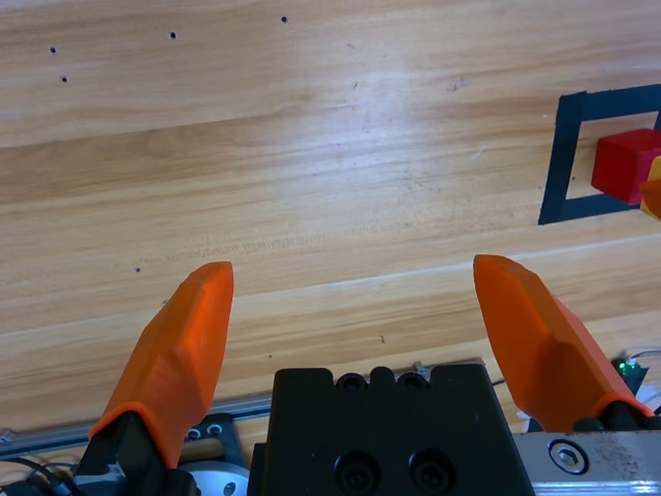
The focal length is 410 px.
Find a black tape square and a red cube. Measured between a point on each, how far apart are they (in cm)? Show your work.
Black tape square: pixel (564, 154), depth ~ 31.0 cm
Red cube: pixel (624, 164), depth ~ 28.8 cm
Gap in the image plane ~ 3.3 cm
Depth gap = 31.0 - 28.8 = 2.2 cm
Total distance = sqrt(gap in the image plane**2 + depth gap**2) = sqrt(3.3**2 + 2.2**2) = 4.0 cm
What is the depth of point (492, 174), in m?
0.310
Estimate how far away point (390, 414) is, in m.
0.073
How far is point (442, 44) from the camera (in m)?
0.261
